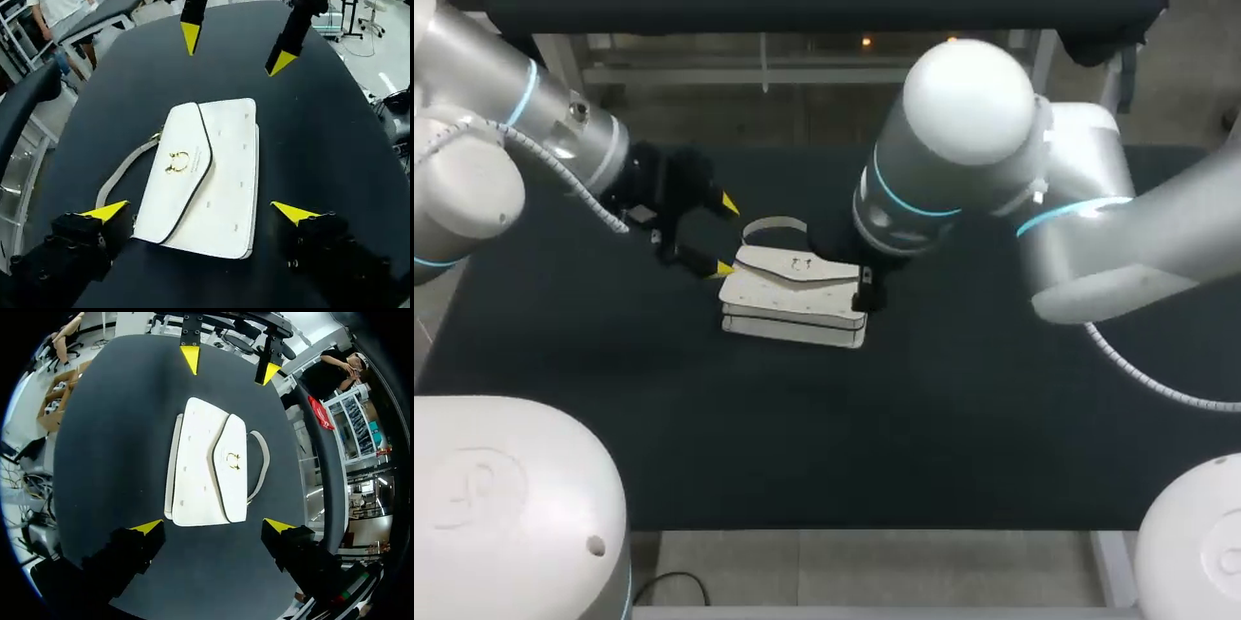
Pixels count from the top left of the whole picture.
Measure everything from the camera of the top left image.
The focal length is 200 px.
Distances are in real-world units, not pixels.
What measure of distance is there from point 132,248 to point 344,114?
40.6cm

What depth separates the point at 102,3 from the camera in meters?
1.640

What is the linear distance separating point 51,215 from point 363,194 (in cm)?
54.8

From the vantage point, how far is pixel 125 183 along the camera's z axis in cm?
31.4

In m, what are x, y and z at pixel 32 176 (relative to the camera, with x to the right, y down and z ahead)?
(-1.482, 0.236, 1.260)

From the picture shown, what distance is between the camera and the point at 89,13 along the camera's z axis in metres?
1.455

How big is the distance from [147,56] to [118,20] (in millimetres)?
977

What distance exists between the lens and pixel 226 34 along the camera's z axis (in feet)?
1.631

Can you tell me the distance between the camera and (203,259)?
9.15 inches

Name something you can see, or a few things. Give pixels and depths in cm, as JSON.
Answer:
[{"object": "bag", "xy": [208, 176], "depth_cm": 23.0}, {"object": "gold clasp", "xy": [176, 161], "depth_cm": 24.8}]

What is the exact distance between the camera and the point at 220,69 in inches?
16.34

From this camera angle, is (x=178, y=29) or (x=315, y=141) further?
(x=178, y=29)

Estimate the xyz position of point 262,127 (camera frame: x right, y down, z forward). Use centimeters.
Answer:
(9.3, -4.3, 31.5)

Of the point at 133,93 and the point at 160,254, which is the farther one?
the point at 133,93

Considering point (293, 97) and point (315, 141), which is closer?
point (315, 141)

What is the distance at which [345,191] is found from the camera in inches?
9.09

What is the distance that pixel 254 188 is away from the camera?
21.4 cm

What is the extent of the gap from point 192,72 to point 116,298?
18.11 inches
